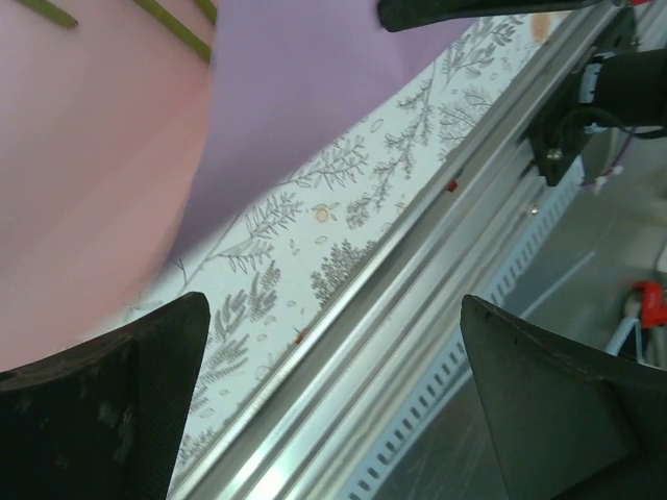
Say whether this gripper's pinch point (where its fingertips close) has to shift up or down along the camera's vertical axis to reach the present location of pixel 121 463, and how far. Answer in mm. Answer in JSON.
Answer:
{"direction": "down", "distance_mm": 29}

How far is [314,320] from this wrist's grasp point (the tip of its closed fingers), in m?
0.100

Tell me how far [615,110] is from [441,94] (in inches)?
7.43

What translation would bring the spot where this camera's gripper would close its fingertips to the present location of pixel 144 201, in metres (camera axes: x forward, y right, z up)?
(0.026, -0.081, 0.040)

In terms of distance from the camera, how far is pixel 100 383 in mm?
83

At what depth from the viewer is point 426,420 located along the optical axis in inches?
13.42

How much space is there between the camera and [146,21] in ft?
0.530

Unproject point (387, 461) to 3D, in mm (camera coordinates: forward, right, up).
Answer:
(319, 45, -166)

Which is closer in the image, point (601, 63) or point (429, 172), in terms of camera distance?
point (429, 172)

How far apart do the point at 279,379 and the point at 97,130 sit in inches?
6.29

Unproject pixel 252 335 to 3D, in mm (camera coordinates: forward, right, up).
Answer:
(222, -42, -46)

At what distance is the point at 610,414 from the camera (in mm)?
67

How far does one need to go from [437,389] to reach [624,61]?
318 mm

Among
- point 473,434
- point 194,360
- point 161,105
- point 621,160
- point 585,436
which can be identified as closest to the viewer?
point 585,436

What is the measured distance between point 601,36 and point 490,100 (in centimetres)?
18.0

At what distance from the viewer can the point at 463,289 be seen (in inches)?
13.11

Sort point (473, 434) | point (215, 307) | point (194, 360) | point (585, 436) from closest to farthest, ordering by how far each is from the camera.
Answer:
point (585, 436) < point (194, 360) < point (215, 307) < point (473, 434)

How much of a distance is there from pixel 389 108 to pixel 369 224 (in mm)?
71

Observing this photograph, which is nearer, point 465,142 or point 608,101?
point 465,142

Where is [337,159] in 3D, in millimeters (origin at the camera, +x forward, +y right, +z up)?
(232, 4, 52)

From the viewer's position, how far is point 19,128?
14.5 cm

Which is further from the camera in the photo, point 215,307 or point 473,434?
point 473,434

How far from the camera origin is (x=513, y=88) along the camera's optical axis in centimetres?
32.0

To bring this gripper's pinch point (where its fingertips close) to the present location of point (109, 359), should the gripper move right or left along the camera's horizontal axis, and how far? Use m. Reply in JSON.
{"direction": "left", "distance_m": 0.050}

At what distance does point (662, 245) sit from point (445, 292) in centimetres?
55.1

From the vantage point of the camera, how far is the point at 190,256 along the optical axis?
0.631 feet

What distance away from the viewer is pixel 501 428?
112mm
